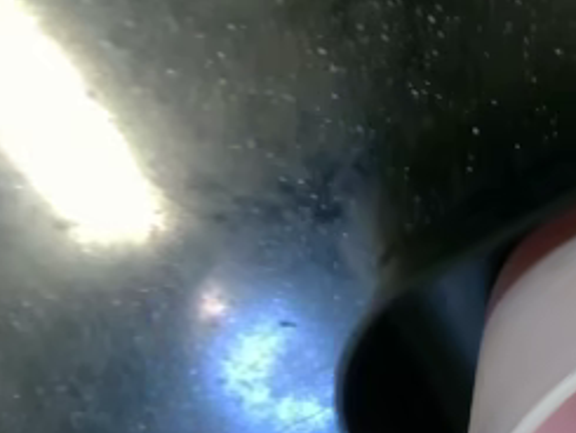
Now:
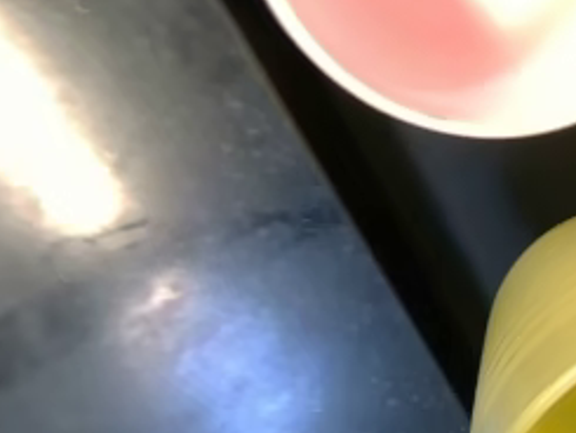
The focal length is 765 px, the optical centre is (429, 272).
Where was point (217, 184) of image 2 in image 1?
out of view
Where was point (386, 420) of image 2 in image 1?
out of view
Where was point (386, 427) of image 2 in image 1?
out of view
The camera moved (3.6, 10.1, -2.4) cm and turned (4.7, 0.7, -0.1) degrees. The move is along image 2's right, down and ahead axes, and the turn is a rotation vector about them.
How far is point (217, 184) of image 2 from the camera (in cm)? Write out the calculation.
In image 1: out of view, so can't triangulate
Depth by eye ~ 20.3 cm
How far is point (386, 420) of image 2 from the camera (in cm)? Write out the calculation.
In image 1: out of view, so can't triangulate
Depth by eye ~ 22.8 cm
